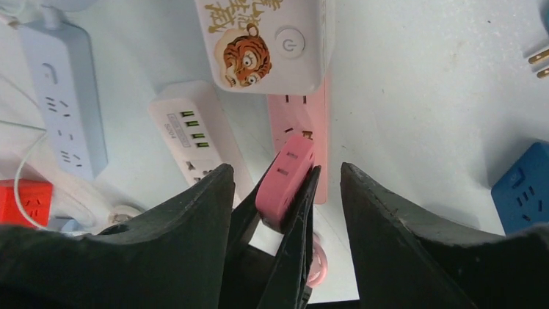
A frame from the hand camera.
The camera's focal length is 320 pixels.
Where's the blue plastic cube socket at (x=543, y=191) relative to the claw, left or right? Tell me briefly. Easy: right.
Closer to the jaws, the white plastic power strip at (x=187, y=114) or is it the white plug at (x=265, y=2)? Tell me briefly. Nearer: the white plug
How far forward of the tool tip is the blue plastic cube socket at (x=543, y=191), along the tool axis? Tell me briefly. 21 millimetres ahead.
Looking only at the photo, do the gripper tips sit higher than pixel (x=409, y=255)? Yes.
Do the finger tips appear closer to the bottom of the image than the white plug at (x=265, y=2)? Yes.
